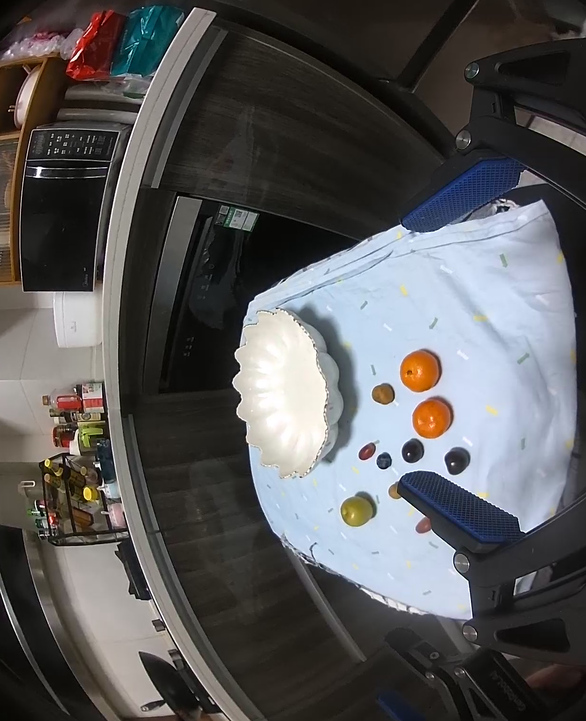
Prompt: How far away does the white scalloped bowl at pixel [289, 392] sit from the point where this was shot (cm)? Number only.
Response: 54.6

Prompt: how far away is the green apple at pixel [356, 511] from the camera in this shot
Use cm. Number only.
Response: 37.3

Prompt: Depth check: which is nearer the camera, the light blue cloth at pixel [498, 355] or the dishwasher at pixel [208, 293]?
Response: light blue cloth

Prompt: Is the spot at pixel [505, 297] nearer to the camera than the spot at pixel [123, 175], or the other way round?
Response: spot at pixel [505, 297]

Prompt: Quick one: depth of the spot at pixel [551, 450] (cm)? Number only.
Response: 19.3

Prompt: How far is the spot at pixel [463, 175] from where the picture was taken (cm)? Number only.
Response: 6.0

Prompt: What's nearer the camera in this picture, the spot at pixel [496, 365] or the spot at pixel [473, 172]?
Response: spot at pixel [473, 172]

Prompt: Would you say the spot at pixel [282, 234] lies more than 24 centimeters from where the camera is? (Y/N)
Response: Y

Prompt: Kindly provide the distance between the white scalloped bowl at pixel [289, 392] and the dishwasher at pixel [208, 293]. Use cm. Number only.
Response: 29.9

